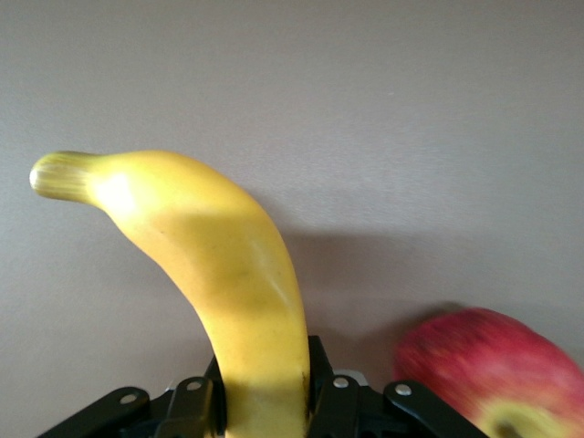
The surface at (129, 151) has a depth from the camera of 184 mm.
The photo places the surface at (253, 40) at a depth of 178 mm.
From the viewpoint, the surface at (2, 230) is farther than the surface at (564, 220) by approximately 27 mm.
